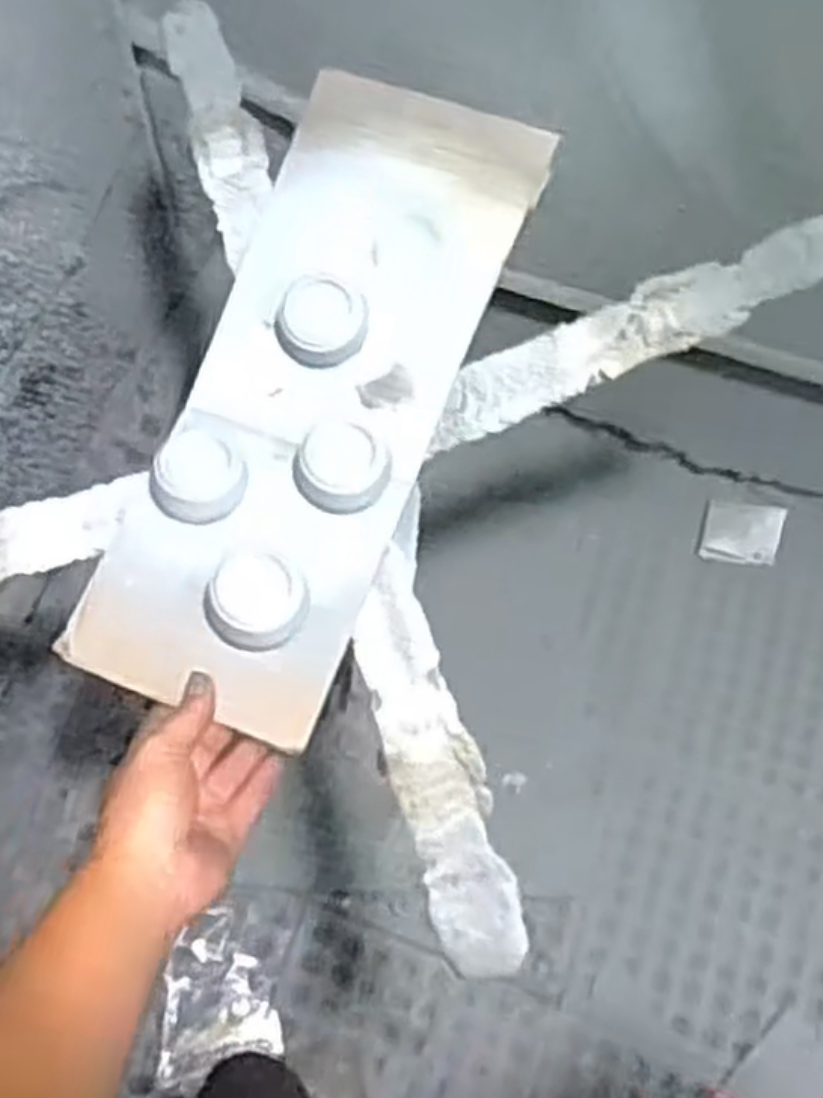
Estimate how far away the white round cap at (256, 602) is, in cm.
69.2
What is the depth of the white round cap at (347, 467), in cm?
73.6
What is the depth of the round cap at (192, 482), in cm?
73.0
